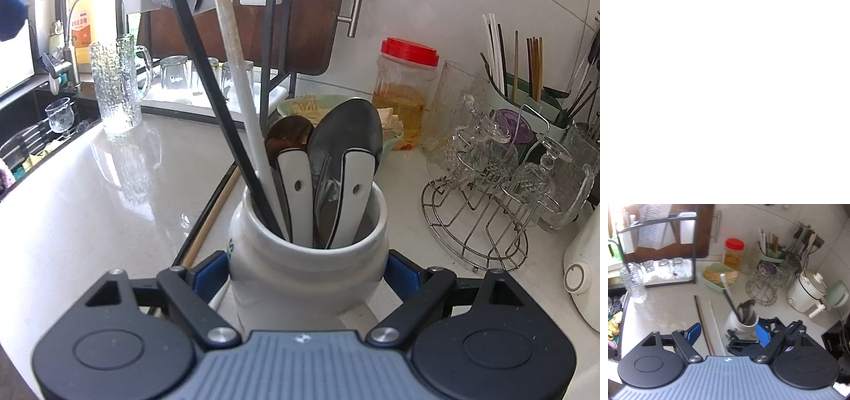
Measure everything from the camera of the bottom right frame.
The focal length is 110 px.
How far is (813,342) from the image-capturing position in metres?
0.066

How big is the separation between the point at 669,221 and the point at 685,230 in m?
0.066

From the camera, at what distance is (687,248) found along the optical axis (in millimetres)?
435

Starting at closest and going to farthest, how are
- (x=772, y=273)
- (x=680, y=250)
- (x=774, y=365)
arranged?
(x=774, y=365) < (x=680, y=250) < (x=772, y=273)

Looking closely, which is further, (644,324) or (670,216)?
(644,324)

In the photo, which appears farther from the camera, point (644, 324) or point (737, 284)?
point (737, 284)

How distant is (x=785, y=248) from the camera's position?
0.571 m

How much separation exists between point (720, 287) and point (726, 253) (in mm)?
190

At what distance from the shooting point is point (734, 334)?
315 millimetres

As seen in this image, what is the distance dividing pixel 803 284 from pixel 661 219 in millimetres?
617

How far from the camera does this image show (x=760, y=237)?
481 mm

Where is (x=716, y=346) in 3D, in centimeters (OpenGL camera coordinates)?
(-4.3, -15.8, -35.4)

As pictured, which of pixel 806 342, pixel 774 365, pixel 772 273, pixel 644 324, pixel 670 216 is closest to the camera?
pixel 774 365

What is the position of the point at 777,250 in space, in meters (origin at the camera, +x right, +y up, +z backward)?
(0.280, 0.285, -0.568)

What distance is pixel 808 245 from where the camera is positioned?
47.3 centimetres

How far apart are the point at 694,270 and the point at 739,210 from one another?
0.345 meters

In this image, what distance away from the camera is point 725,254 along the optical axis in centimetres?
51.3

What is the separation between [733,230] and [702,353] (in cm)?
54.4

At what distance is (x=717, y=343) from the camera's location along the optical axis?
0.362 metres

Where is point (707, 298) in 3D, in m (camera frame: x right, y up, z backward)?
(-0.089, 0.002, -0.463)

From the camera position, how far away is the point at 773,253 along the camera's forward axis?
0.544 m

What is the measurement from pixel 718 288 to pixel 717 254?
0.249 metres
